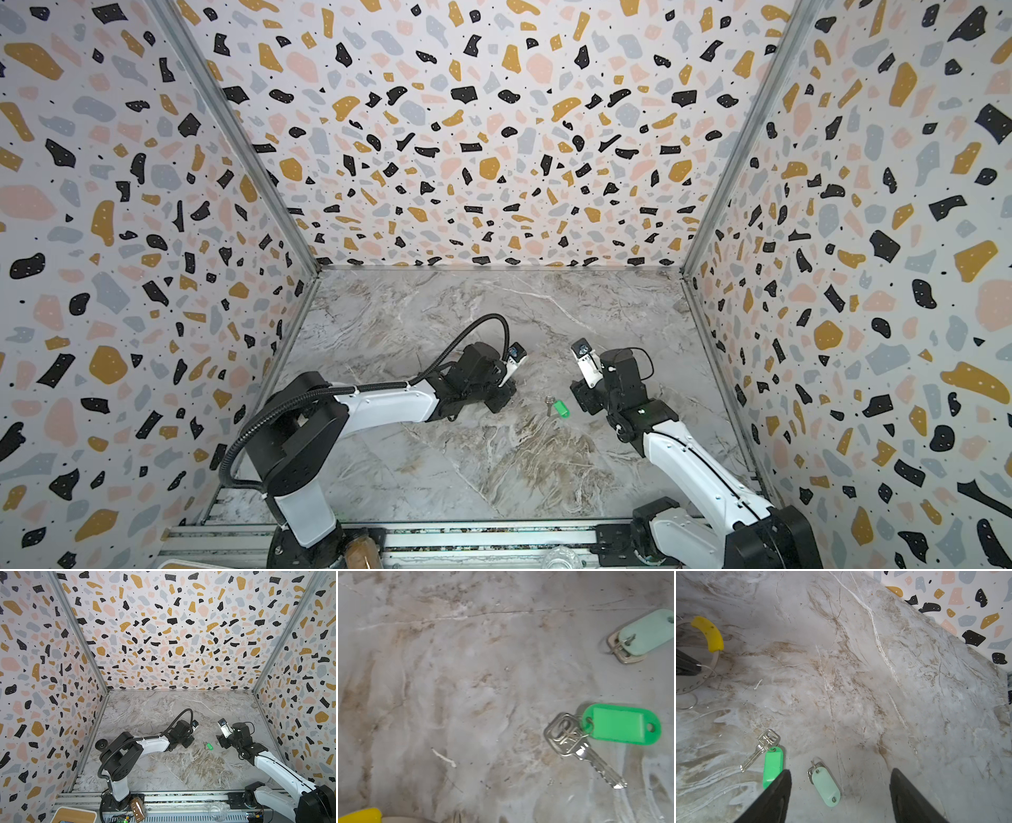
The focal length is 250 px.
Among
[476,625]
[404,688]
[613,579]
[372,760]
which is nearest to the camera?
[372,760]

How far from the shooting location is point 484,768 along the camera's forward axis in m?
0.155

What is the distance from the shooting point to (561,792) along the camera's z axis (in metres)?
0.159

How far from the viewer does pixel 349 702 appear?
154 millimetres

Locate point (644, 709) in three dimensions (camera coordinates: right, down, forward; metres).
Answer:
(0.085, 0.009, 0.184)

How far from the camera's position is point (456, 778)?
15.0cm

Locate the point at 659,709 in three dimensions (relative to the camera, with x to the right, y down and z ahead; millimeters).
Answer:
(96, 9, 190)

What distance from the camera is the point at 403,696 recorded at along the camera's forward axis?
0.163 m

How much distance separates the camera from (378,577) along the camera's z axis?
0.646 ft

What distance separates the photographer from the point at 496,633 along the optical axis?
0.193 metres

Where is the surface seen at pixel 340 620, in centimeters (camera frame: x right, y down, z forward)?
(-13.2, -5.8, 17.7)

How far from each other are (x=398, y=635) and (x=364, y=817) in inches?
5.08

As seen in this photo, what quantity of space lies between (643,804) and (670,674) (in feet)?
0.287

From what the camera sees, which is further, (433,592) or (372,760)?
(433,592)

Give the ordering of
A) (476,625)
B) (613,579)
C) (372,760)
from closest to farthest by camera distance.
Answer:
(372,760) → (476,625) → (613,579)

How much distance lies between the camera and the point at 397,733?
0.501 ft

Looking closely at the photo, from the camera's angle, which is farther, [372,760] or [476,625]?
[476,625]

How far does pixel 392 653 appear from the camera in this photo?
17.4 centimetres

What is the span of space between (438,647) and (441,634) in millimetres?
11

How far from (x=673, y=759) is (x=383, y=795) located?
181 millimetres

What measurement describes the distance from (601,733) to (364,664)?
0.169m

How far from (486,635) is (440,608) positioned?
1.68 inches

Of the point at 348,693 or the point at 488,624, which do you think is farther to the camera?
the point at 488,624
